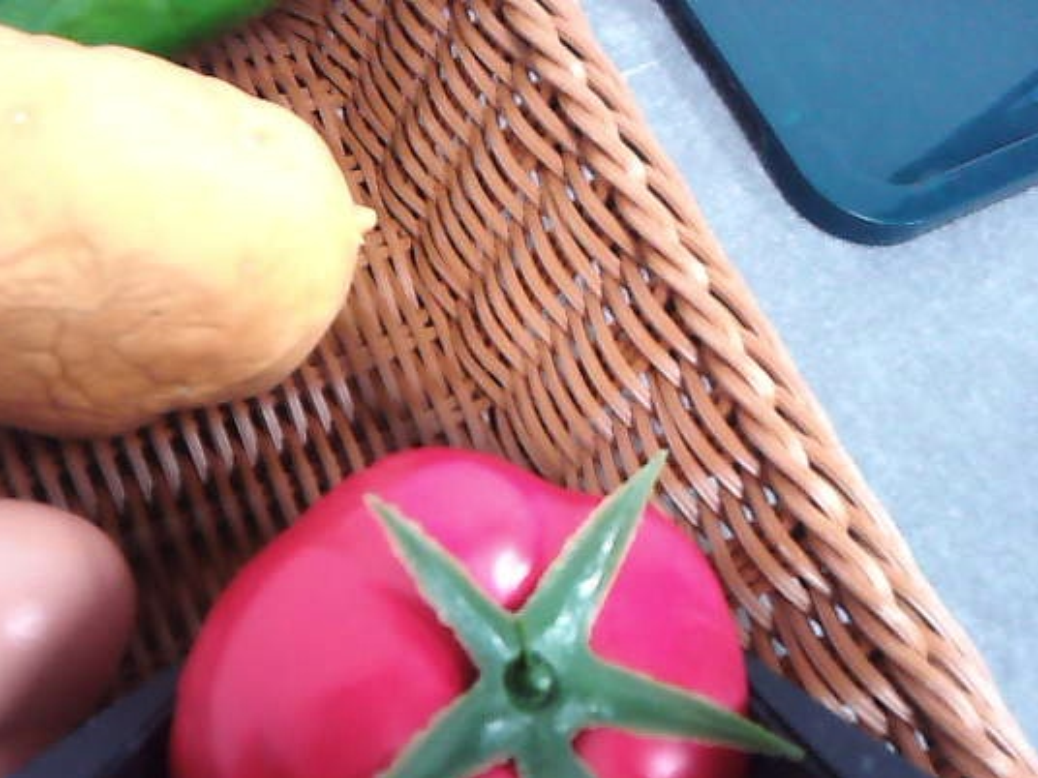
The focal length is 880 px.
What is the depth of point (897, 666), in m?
0.126
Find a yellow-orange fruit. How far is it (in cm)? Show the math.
Position in the image: (64, 221)
Edges: (55, 434), (119, 46)
Span in pixels = √((119 - 55)² + (434 - 46)²) = 393 px
Actual span ≈ 6.3 cm
Depth = focal length · actual span / span in pixels = 880 · 6.3 / 393 = 14.1 cm
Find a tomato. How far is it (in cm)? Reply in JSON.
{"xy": [459, 707], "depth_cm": 8.7}
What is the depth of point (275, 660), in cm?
9.2
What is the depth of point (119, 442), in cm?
17.5
